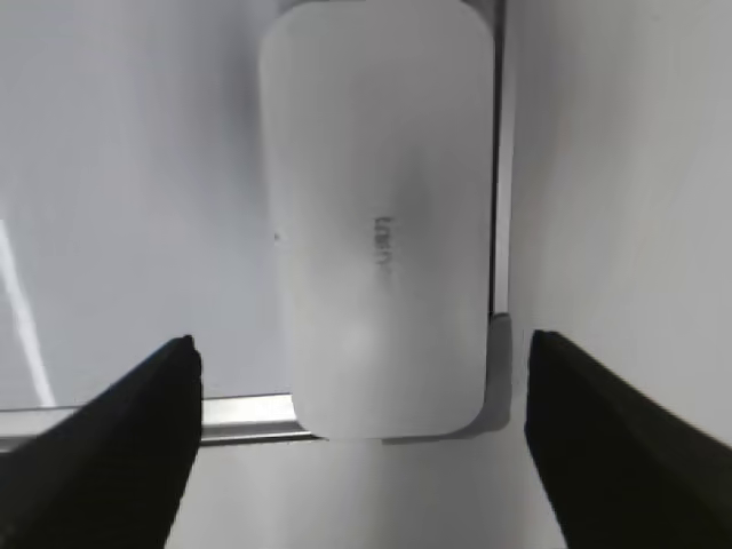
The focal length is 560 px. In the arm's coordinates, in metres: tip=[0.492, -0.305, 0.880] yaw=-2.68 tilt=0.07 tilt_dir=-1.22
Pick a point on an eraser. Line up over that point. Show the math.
Eraser: pixel (378, 219)
Spot straight below the gripper: (358, 282)
Gap right in the picture ~ 0.006 m
Gap up in the picture ~ 0.018 m
Picture right, in the arm's axes = (cos(yaw), sin(yaw)) = (cos(-2.68), sin(-2.68)) = (-0.895, -0.445)
Picture up, in the arm's axes = (-sin(yaw), cos(yaw)) = (0.445, -0.895)
Move = gap right * picture right + gap up * picture up = 0.006 * (-0.895, -0.445) + 0.018 * (0.445, -0.895) = (0.003, -0.019) m
New position = tip + move = (0.492, -0.305) + (0.003, -0.019) = (0.495, -0.324) m
Length of the move = sqrt(0.003**2 + (-0.019)**2) = 0.019 m
Lined up before moving (within 0.02 m)? 0.019 < 0.02, so yes
